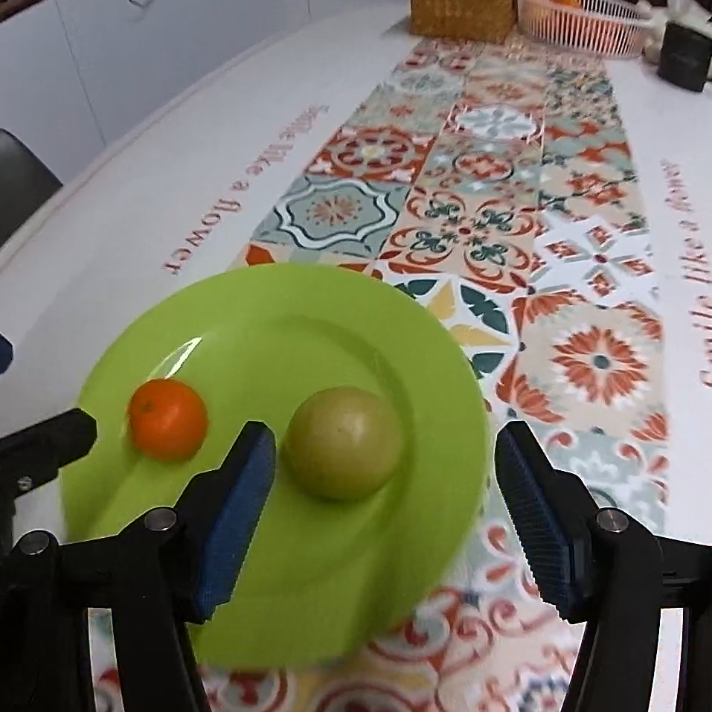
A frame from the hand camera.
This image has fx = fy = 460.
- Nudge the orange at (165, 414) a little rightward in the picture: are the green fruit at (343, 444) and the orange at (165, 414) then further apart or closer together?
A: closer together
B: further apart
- A
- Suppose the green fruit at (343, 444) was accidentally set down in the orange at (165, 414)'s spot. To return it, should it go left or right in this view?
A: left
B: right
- B
